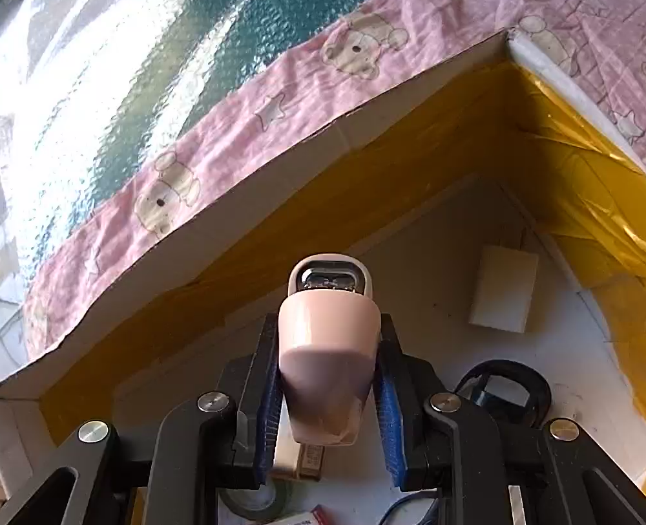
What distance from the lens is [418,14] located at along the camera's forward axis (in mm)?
250

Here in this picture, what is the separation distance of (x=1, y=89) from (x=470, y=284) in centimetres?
78.9

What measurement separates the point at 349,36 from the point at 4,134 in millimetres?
564

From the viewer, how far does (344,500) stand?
8.09 inches

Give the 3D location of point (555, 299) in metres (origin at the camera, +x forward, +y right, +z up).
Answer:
(0.195, 0.129, -0.024)

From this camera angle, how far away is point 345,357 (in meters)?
0.091

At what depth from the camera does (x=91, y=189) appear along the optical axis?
314 mm

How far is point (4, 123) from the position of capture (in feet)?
1.535

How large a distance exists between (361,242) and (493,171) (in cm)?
8.5

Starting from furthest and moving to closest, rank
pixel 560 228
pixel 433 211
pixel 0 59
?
1. pixel 0 59
2. pixel 433 211
3. pixel 560 228

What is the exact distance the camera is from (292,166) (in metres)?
0.132

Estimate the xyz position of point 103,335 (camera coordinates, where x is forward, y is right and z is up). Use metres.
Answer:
(0.167, -0.104, -0.037)

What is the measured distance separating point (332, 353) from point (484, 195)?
0.546ft

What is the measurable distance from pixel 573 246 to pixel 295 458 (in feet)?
0.530

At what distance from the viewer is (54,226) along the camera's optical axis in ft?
1.071

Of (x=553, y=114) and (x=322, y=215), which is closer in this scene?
(x=553, y=114)

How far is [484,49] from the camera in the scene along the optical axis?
0.114 m

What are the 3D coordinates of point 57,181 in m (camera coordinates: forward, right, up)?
(0.344, -0.279, 0.078)

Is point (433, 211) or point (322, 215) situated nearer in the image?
point (322, 215)

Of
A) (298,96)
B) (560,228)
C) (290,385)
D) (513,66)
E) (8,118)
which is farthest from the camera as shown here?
(8,118)

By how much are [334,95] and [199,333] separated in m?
0.182

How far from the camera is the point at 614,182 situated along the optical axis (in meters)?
0.105
